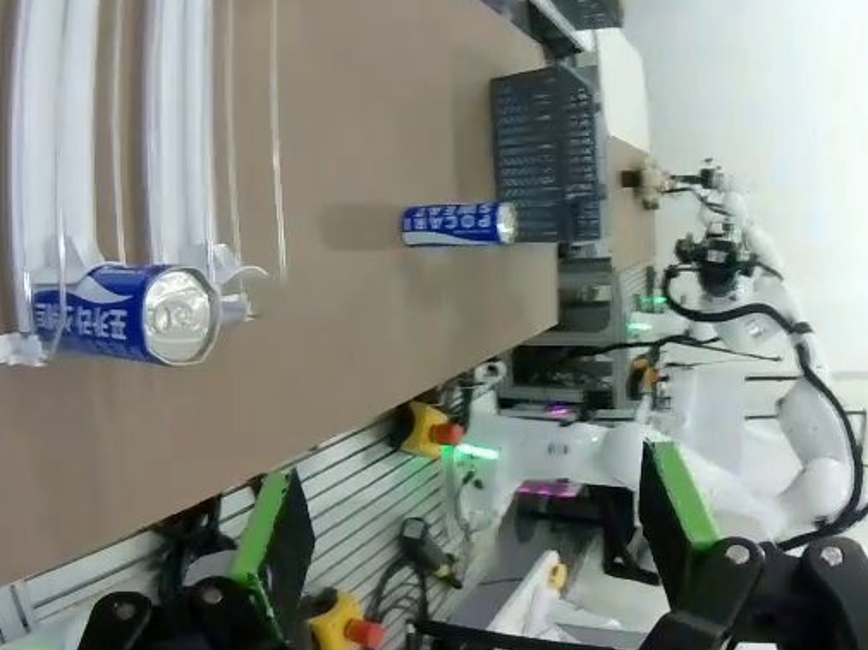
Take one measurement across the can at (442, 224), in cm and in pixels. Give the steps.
Real size ≈ 14.3 cm
Endpoints: (401, 224), (516, 224)
Size in pixels = 516 − 401 = 115 px
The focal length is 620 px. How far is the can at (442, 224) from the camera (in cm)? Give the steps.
Distance from the camera = focal length × real size ÷ size in pixels = 620 × 14.3 ÷ 115 = 77.1 cm
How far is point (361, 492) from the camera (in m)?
0.91
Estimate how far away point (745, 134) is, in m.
4.06
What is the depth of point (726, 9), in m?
3.98
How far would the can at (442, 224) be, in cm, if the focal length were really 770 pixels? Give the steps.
Distance from the camera = focal length × real size ÷ size in pixels = 770 × 14.3 ÷ 115 = 95.7 cm
